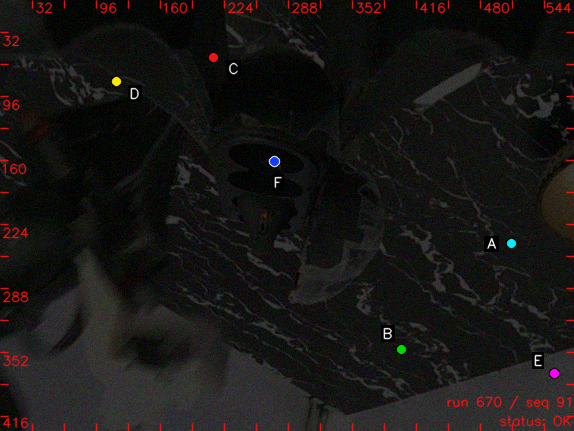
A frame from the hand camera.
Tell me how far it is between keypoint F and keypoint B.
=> 69.0 centimeters.
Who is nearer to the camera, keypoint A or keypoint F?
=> Keypoint F.
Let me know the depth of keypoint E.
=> 66.3 centimeters.
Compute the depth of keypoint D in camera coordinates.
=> 52.3 centimeters.
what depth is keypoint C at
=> 9.6 centimeters.
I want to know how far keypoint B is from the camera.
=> 74.4 centimeters.
